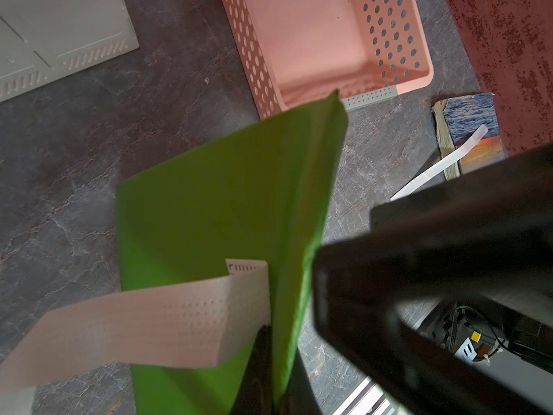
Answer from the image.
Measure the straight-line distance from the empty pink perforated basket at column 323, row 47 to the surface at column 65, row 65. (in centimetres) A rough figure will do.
approx. 30 centimetres
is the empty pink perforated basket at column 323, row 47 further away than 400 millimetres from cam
no
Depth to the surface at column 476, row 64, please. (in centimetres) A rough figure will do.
approx. 48 centimetres
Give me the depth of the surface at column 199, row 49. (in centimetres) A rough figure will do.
approx. 28 centimetres
